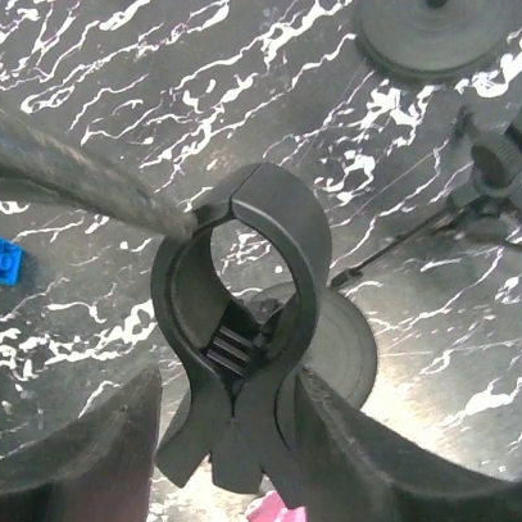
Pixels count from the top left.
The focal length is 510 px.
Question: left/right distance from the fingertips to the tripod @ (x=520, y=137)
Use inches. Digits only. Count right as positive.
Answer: 4.7

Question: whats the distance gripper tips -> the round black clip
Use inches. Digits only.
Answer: 0.4

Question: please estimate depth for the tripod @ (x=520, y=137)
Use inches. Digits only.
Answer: 8.1

